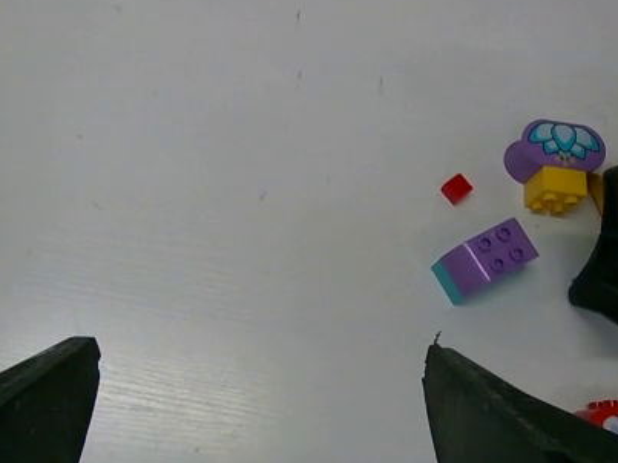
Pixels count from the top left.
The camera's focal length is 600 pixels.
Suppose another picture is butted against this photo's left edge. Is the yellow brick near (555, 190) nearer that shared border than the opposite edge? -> No.
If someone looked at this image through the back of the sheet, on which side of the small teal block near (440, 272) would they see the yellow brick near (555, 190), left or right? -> Left.
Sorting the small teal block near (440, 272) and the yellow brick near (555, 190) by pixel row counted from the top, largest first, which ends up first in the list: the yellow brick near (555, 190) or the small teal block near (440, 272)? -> The small teal block.
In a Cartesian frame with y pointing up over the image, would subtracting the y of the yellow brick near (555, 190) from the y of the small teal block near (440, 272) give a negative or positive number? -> Negative.
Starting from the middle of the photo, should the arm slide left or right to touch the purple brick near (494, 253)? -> Right.
